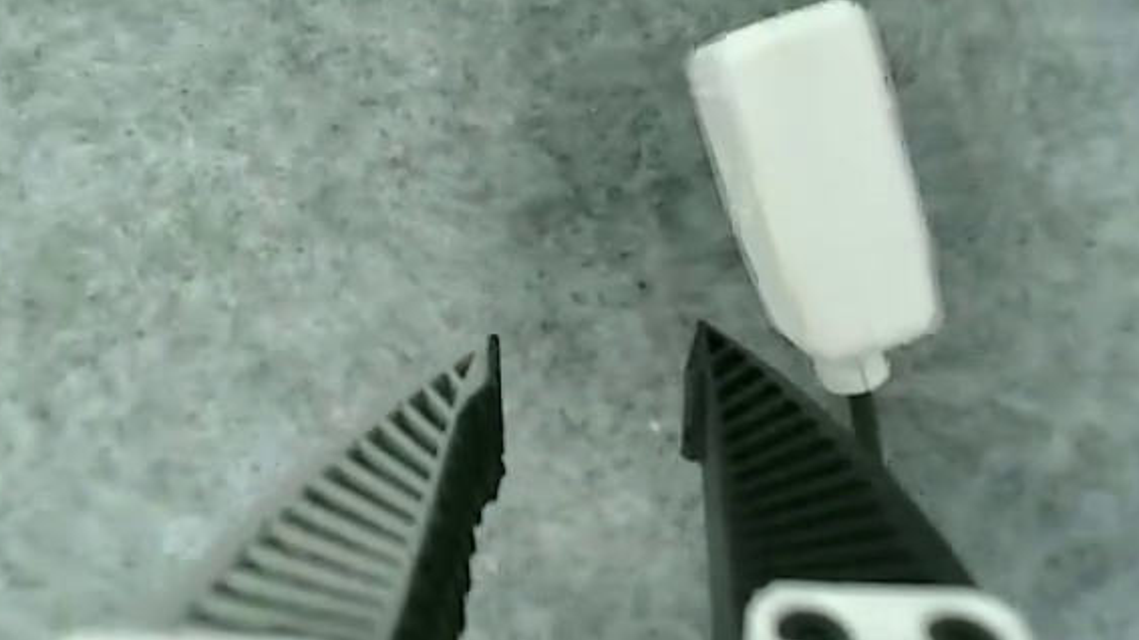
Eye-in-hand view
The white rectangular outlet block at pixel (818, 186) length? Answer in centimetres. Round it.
5 centimetres.
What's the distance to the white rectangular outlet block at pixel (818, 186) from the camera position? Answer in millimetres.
117 millimetres.
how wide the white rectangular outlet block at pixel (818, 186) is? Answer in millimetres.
24 millimetres.
